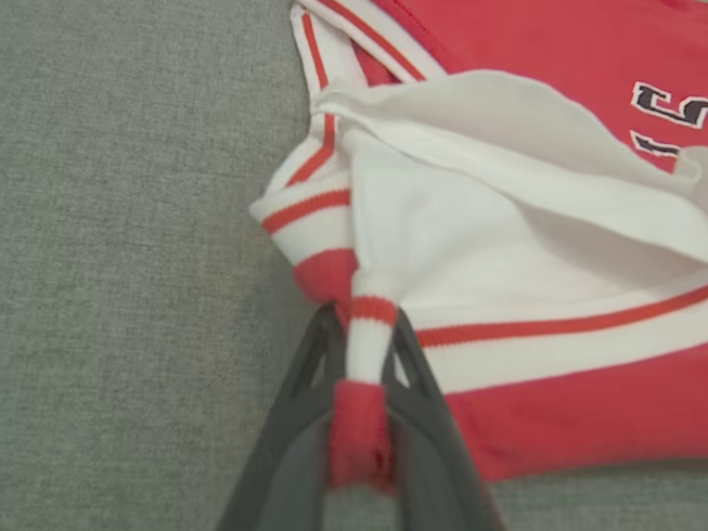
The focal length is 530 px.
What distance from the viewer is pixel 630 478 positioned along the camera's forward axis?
15.4cm

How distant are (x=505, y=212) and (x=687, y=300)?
6.9 cm

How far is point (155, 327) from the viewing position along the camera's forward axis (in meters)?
0.144

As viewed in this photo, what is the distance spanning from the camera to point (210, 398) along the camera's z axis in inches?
5.45

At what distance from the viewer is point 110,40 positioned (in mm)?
193

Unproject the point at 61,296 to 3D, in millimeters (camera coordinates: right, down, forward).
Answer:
(-81, 8, 143)

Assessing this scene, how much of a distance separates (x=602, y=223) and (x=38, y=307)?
15.6 centimetres

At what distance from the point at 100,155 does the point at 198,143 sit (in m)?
0.031

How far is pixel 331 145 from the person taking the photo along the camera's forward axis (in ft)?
0.470

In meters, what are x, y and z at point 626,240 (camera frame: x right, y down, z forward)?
(0.077, -0.007, 0.151)

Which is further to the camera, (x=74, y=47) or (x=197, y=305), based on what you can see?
(x=74, y=47)

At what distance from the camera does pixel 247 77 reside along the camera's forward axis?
195 mm

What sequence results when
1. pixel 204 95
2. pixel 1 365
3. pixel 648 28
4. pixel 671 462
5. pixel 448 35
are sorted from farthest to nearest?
pixel 648 28, pixel 448 35, pixel 204 95, pixel 671 462, pixel 1 365

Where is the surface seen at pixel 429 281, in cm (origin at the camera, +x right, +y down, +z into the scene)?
(1.9, 0.4, 13.2)

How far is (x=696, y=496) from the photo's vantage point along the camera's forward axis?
0.510ft

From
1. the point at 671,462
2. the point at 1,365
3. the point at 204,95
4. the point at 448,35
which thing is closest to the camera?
the point at 1,365

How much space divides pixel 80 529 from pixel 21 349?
4.9cm

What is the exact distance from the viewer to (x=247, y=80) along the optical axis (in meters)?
0.194

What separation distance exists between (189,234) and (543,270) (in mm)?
104

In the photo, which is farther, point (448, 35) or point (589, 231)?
point (448, 35)

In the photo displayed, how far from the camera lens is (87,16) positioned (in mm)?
197

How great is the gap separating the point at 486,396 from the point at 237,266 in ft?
0.260
